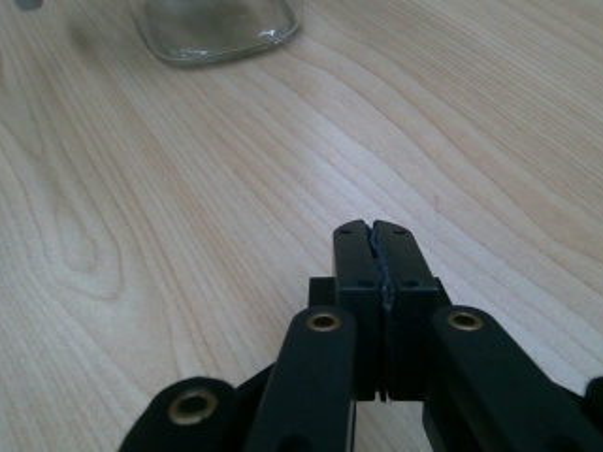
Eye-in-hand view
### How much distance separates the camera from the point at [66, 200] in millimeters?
149

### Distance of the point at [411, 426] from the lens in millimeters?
107

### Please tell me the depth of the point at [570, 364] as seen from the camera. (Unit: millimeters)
112

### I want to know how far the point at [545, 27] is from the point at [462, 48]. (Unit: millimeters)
45

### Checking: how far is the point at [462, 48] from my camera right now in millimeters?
183

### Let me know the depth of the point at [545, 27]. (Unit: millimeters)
187

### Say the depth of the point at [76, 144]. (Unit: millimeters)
162

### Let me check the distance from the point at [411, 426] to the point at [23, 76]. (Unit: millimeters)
203

